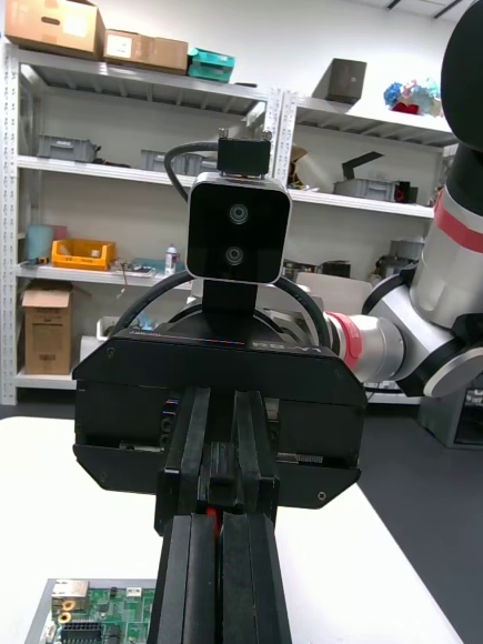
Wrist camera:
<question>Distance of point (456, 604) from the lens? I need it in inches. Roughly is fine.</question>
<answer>Approximately 58 inches.</answer>
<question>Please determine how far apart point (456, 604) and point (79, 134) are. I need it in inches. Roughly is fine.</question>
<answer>Just about 122 inches.</answer>
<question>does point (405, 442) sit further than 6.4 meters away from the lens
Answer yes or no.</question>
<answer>No</answer>
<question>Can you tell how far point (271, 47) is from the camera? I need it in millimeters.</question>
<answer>Close to 2839 millimeters.</answer>
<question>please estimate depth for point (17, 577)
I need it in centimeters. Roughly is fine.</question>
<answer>It's 52 centimeters away.</answer>
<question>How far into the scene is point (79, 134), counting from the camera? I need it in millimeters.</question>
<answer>Roughly 2788 millimeters from the viewpoint.</answer>
